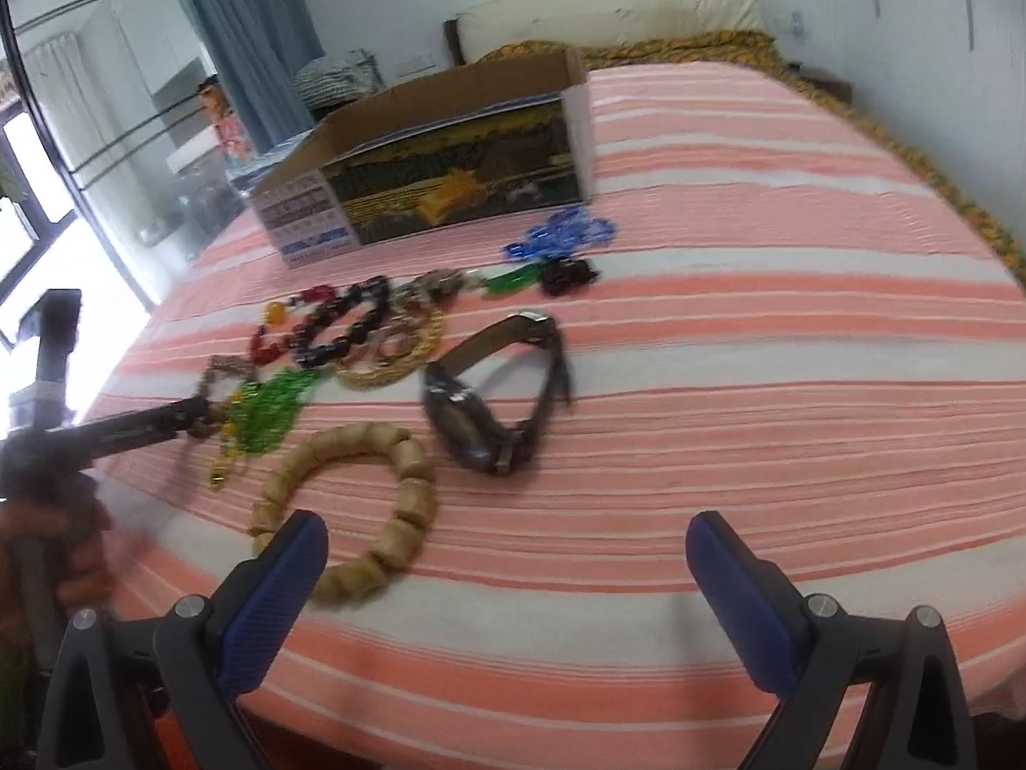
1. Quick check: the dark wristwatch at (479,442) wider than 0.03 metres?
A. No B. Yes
B.
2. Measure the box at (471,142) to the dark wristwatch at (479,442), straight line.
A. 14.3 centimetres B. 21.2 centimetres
B.
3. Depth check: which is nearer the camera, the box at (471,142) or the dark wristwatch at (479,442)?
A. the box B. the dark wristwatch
B.
